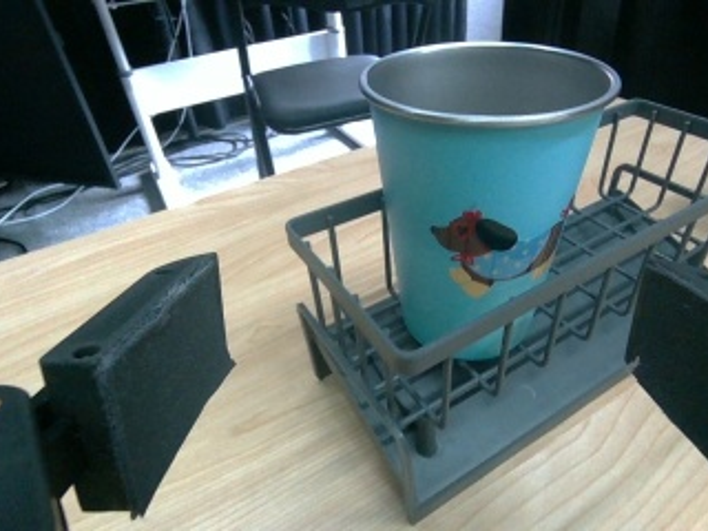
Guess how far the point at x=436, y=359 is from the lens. 146 millimetres
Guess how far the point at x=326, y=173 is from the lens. 456 millimetres
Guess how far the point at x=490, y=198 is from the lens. 148 millimetres
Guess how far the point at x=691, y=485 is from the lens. 198 millimetres
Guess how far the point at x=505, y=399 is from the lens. 221 millimetres
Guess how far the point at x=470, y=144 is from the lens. 136 millimetres
